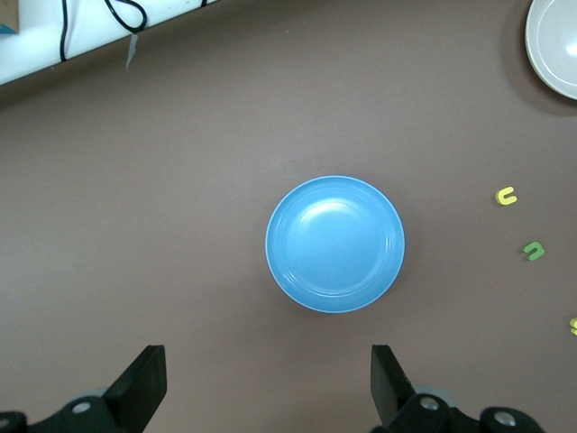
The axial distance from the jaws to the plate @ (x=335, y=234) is 357 mm.
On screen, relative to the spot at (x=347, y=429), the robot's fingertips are higher.
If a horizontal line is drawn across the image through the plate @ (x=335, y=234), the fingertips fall below it.
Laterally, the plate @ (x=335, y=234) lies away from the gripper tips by 76 mm right.
